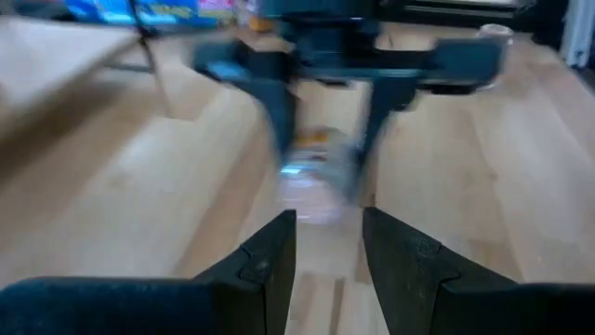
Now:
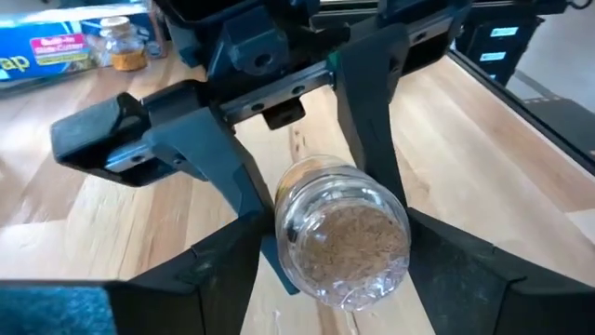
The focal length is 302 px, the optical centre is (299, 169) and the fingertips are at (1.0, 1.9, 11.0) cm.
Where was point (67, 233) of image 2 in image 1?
[199, 123]
